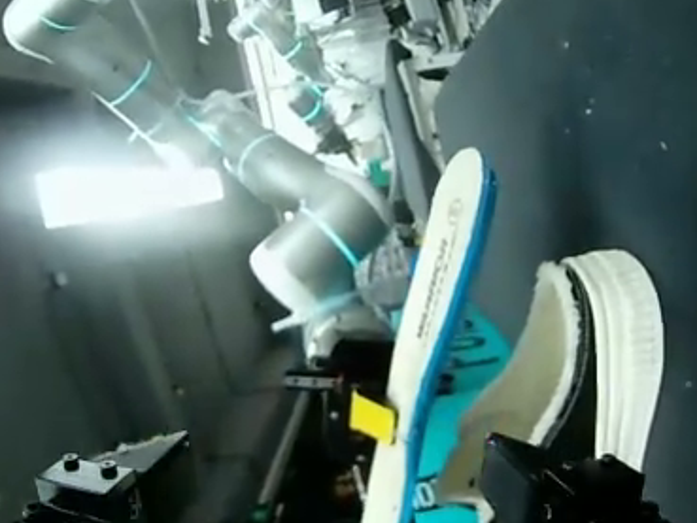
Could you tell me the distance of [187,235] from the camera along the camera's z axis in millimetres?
4041

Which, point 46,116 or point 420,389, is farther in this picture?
point 46,116

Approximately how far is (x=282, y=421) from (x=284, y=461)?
609 mm

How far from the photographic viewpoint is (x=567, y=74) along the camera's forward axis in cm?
19.3

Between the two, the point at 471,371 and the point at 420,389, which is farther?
the point at 471,371

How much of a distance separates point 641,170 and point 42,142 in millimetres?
3149

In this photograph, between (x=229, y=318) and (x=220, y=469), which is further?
(x=229, y=318)

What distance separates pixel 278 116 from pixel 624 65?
5.018m

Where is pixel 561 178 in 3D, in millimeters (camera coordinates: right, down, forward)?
(147, -61, 245)

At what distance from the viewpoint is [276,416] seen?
4.201 meters

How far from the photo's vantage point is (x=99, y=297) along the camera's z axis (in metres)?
2.656

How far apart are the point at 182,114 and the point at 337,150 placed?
3.615 feet

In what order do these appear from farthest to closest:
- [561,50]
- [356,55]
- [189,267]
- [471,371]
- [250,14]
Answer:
1. [356,55]
2. [189,267]
3. [250,14]
4. [471,371]
5. [561,50]

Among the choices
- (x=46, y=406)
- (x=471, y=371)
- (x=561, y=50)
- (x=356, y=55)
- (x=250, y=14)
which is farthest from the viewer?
(x=356, y=55)

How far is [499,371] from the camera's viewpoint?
1.362 ft

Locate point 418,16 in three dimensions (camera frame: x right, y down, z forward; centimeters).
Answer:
(55.3, -194.9, 268.7)

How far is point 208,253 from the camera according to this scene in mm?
4385

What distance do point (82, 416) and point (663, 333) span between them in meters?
3.094

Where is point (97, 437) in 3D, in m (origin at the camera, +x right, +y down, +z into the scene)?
(-1.856, 1.245, 2.299)

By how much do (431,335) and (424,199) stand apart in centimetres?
129.8

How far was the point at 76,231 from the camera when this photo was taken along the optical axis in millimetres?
2498

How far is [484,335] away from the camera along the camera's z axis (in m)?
0.541

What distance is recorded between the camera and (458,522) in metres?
0.411
